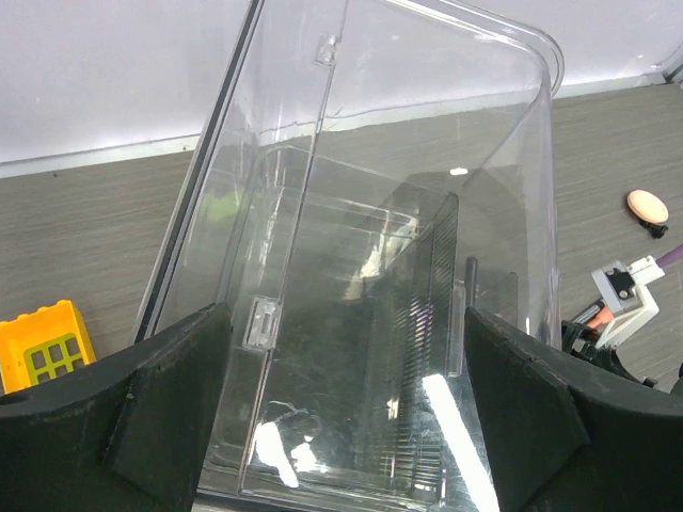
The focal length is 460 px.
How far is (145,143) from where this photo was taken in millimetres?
532

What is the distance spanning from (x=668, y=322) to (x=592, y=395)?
64.6cm

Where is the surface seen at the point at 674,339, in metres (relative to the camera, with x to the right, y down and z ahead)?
(0.432, 0.108, 0.580)

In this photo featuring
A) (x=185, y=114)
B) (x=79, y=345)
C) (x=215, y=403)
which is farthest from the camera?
(x=185, y=114)

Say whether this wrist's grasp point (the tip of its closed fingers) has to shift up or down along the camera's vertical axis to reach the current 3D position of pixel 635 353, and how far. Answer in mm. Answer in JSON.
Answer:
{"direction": "down", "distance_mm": 102}

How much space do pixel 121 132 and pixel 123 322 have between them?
21.3 cm

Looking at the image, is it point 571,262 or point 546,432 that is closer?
point 546,432

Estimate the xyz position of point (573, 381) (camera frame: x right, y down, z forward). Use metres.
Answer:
(0.042, 0.023, 0.082)

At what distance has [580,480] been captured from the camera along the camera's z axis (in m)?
0.07

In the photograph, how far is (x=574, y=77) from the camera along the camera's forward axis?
72.3 centimetres

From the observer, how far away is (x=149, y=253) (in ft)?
1.58

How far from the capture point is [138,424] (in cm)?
8.7

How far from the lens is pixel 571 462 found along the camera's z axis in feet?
0.25

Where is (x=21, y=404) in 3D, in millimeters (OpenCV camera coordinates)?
(-48, 22, 70)

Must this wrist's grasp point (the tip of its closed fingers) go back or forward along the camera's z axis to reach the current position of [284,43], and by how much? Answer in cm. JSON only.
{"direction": "forward", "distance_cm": 5.6}

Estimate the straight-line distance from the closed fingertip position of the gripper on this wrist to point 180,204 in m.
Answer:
0.07

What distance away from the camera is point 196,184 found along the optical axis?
167 millimetres

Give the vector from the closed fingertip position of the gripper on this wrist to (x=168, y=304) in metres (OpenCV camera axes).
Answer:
(-0.059, -0.003, 0.006)

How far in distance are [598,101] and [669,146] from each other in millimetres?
136

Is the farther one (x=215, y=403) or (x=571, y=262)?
(x=571, y=262)

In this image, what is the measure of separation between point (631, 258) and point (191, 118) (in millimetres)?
595

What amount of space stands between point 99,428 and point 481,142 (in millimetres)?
297

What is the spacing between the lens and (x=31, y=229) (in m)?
0.47

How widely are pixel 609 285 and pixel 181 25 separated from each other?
0.43 m

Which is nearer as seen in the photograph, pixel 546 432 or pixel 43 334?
pixel 546 432

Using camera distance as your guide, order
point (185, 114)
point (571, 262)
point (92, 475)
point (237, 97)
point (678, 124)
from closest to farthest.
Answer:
1. point (92, 475)
2. point (237, 97)
3. point (185, 114)
4. point (571, 262)
5. point (678, 124)

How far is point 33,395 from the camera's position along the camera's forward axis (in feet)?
0.25
